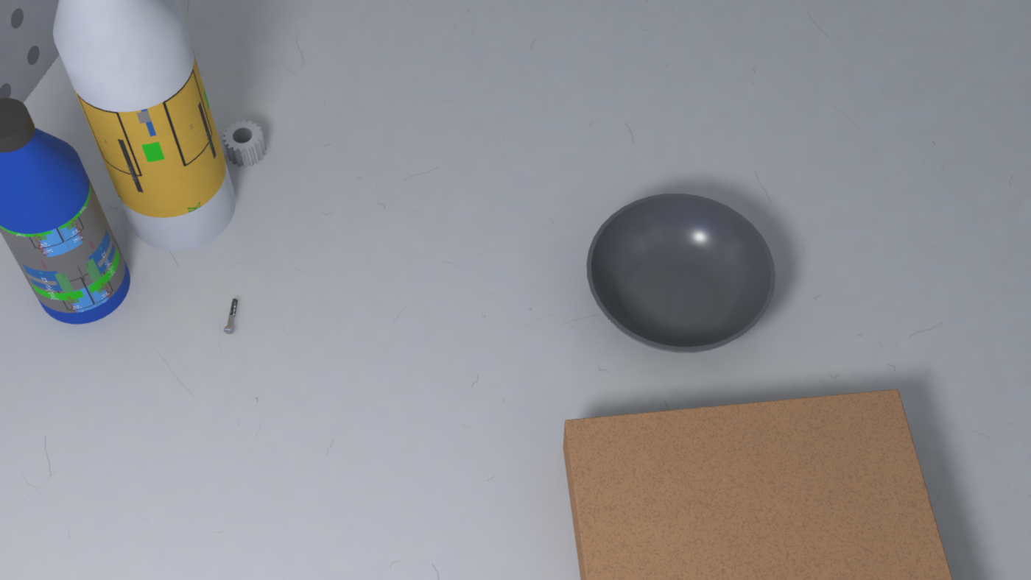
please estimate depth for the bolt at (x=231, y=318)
Depth: 92.1 cm.
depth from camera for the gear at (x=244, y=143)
It's 98.2 cm away.
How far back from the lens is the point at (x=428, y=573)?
That's 83.1 cm.
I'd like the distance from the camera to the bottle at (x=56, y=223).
Depth: 83.4 cm.
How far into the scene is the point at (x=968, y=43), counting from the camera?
105.8 cm or so.
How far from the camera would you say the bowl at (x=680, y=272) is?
About 94.1 cm.
